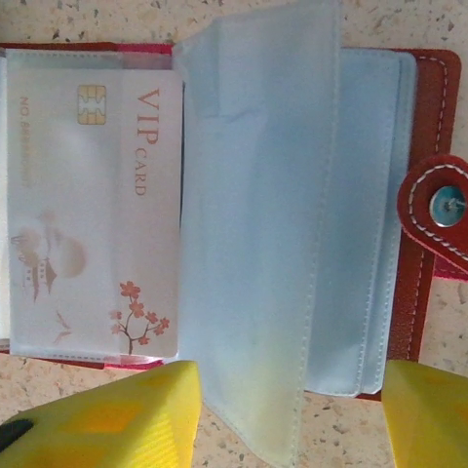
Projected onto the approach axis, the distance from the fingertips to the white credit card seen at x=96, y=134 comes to 4.6 centimetres.
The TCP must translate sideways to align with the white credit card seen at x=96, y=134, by 5.8 centimetres left.
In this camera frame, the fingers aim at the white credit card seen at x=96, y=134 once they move up.
